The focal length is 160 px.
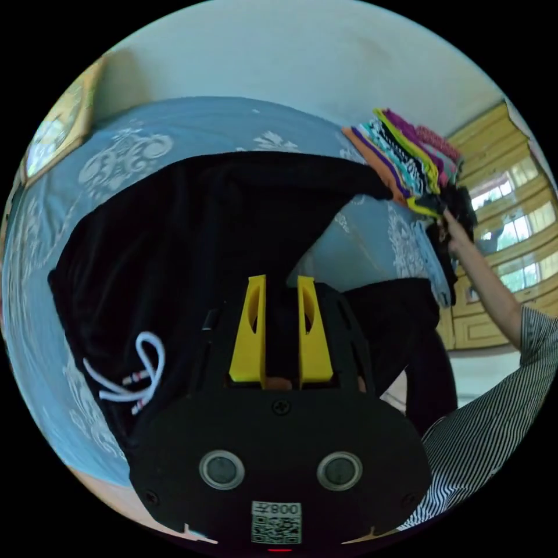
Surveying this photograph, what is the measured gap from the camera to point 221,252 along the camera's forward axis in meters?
0.39

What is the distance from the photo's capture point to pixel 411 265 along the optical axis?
83.9 cm

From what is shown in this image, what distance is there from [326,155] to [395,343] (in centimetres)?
105.1

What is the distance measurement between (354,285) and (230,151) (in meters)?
0.71

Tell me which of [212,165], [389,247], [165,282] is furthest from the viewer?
[389,247]

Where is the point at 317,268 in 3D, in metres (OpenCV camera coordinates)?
(0.117, -0.050, 0.520)

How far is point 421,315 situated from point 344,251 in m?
0.63

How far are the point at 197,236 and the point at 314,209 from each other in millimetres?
415

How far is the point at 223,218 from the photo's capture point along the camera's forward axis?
1.340 feet

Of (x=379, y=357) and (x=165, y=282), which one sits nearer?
(x=165, y=282)

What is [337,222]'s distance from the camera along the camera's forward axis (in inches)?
24.47

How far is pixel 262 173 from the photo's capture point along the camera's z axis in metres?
0.49

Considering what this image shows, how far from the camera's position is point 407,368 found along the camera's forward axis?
616 mm

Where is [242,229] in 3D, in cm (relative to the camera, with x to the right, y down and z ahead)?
(-10.6, -15.0, 42.8)

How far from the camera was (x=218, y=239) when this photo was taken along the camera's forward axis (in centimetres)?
38.9

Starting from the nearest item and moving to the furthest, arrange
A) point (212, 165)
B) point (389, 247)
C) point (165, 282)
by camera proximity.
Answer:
point (165, 282)
point (212, 165)
point (389, 247)

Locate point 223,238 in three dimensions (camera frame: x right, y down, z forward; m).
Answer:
(-0.147, -0.119, 0.396)

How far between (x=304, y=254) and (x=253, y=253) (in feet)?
0.58

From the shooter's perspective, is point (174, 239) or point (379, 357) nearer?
point (174, 239)

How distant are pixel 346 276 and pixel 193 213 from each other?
21.21 inches

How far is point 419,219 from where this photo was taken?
114.6 cm

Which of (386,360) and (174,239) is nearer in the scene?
(174,239)

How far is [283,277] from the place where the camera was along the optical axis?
44.6 centimetres
